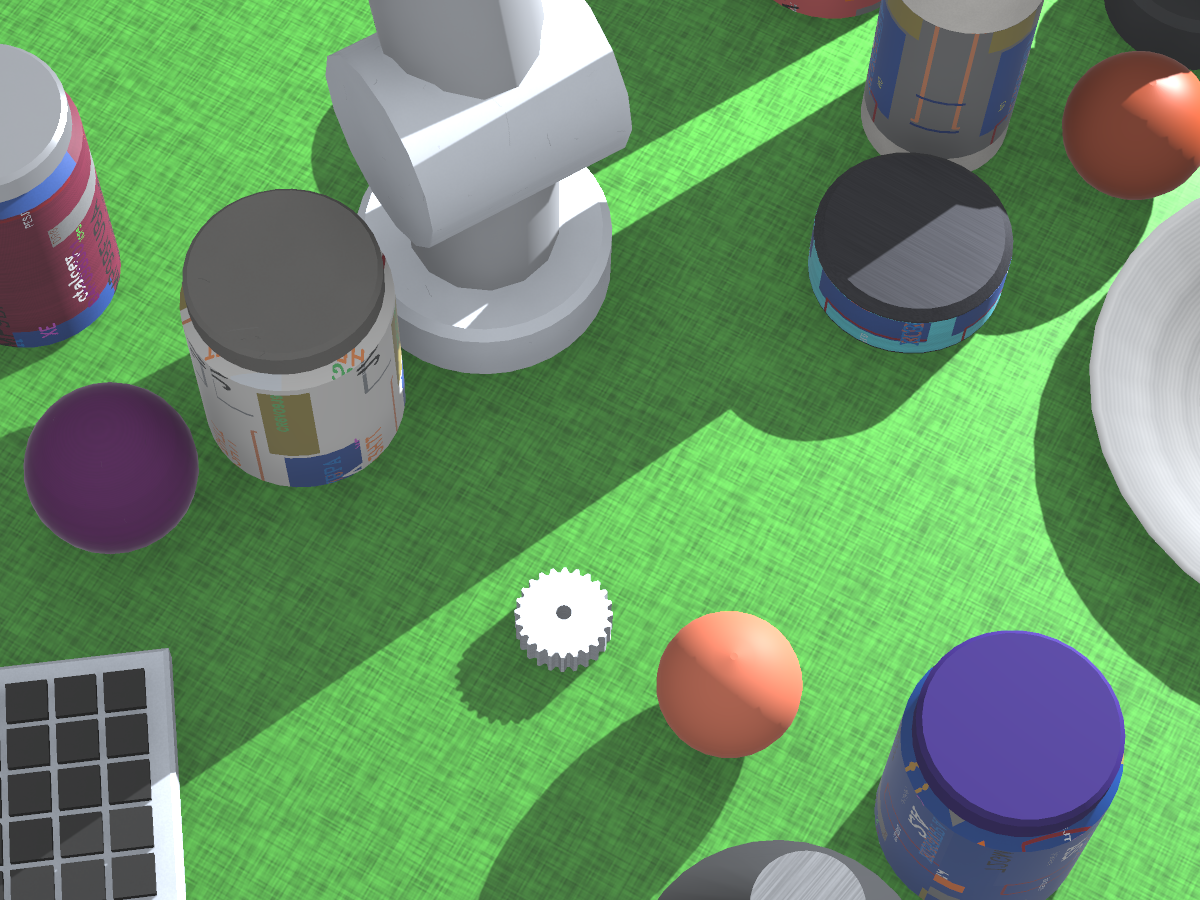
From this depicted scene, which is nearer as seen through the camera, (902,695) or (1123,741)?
(1123,741)

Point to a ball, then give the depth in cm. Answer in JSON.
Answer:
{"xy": [111, 468], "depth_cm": 97.1}

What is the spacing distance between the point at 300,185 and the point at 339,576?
0.19 metres

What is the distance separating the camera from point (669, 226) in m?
1.10

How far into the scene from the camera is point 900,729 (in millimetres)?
907

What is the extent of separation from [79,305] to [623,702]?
0.28 meters

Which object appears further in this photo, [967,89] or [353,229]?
[967,89]

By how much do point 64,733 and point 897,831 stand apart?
1.058 ft

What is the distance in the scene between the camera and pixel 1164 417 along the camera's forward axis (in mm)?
1053

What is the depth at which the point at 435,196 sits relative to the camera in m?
0.94

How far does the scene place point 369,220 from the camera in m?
1.06

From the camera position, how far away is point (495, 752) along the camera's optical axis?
99.0 centimetres

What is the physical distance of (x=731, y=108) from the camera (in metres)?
1.13

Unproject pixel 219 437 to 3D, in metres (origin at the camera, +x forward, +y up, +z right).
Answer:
(1.029, 0.005, -0.156)

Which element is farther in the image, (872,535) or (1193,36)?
(1193,36)

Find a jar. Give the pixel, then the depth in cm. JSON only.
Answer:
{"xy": [294, 337], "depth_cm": 94.9}

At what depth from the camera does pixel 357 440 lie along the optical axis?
101.5 cm

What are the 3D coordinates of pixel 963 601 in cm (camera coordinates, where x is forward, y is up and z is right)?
(102.3, -6.2, 14.8)

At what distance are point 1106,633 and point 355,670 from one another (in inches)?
11.98
